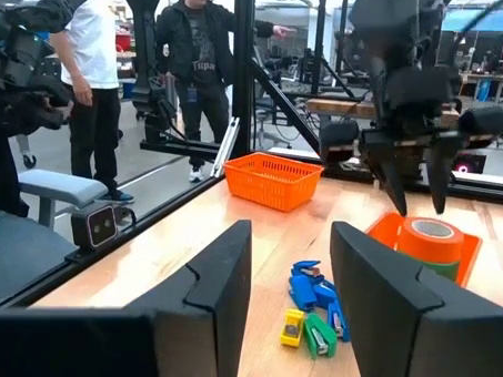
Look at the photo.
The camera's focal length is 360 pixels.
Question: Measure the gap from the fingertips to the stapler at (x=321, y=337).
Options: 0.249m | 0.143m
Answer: 0.249m

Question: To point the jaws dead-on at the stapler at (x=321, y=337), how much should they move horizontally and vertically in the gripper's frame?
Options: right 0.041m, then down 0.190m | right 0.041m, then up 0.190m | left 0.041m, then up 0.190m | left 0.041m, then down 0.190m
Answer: right 0.041m, then down 0.190m

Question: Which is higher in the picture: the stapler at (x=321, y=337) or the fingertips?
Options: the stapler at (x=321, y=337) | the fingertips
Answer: the fingertips

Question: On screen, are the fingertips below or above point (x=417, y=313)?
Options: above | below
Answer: above

